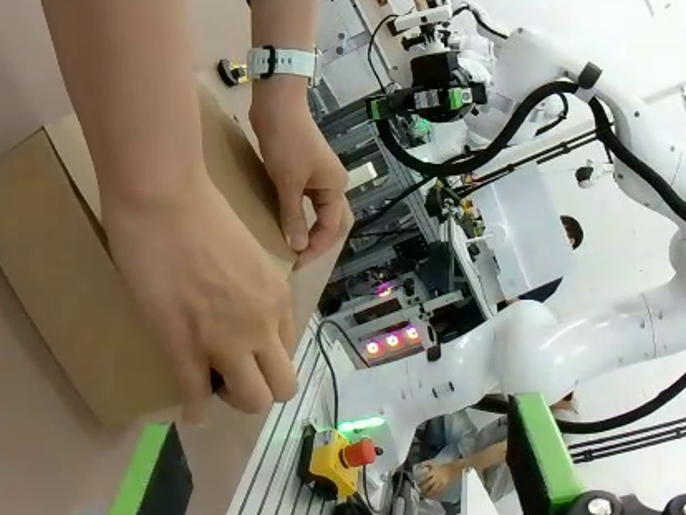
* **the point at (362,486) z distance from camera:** 0.94 meters.
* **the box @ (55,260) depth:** 0.32 meters.
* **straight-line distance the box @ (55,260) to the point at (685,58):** 4.21 meters.
